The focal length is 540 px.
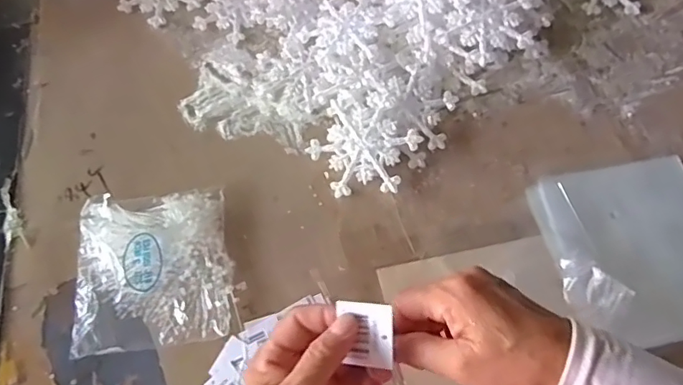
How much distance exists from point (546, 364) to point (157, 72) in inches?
19.90

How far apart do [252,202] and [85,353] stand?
0.637 ft

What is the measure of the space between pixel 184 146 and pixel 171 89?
82mm

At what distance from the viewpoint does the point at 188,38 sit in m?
0.636

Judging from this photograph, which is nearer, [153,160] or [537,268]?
[537,268]

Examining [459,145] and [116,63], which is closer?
[459,145]

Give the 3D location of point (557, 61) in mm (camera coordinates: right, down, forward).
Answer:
(235, -143, 592)

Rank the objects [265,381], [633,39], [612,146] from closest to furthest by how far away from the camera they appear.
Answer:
[265,381] → [612,146] → [633,39]

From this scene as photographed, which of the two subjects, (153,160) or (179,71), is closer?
(153,160)

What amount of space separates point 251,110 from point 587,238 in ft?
1.156

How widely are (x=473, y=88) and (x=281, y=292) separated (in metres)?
0.292

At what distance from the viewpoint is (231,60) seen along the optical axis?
2.014 ft

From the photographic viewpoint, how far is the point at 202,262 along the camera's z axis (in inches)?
19.01

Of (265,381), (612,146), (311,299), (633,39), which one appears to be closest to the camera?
(265,381)

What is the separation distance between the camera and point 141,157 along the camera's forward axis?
0.559 m

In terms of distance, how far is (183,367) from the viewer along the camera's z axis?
454mm

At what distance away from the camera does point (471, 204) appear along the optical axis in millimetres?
516

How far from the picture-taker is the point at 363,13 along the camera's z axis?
593mm

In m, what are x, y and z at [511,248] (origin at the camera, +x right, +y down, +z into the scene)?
(0.156, 0.052, 0.499)

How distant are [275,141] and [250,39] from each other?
14.5cm

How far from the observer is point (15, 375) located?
0.458 m

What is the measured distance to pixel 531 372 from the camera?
30.5 cm

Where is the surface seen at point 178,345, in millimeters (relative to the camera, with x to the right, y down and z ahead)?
(-139, 129, 460)
